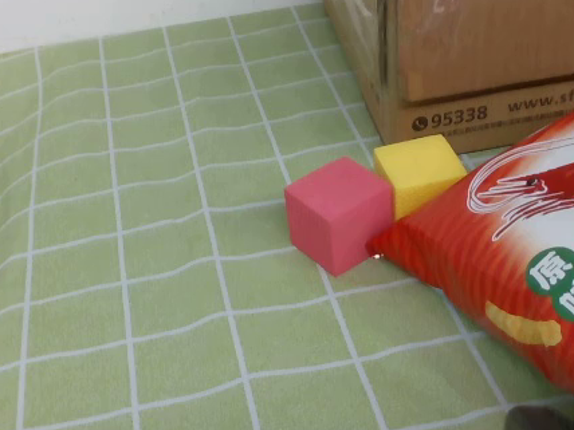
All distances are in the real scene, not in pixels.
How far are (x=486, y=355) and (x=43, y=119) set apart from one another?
13.55 inches

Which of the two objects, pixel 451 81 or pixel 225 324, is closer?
pixel 225 324

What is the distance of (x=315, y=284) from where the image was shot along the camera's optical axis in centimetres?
39.0

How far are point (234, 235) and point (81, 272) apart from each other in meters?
0.082

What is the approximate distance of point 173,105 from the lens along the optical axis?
544 mm

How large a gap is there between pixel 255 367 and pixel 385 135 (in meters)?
0.170

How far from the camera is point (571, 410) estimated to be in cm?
32.0

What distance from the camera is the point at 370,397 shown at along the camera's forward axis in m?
0.333

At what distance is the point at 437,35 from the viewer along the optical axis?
40.4 centimetres

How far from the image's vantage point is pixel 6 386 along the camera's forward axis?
1.165ft

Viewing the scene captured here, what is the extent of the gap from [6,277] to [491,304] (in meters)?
0.248

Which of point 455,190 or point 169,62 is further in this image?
point 169,62

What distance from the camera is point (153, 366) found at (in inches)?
14.05

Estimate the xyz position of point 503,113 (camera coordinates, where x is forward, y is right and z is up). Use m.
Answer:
(0.445, 0.115, 0.054)

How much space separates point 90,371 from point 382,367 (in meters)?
0.130

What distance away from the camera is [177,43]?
0.617m

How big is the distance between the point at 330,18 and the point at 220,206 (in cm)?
22.7

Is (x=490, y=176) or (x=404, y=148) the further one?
(x=404, y=148)

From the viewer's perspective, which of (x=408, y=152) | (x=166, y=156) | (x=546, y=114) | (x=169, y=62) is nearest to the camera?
(x=408, y=152)

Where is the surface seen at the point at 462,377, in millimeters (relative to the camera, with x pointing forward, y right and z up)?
(337, 72, -67)

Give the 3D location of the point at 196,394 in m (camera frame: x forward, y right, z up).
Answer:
(0.342, -0.039, -0.077)

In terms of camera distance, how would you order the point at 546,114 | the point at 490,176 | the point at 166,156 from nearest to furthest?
the point at 490,176 → the point at 546,114 → the point at 166,156

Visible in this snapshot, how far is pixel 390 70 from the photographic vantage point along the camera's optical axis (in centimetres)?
41.8
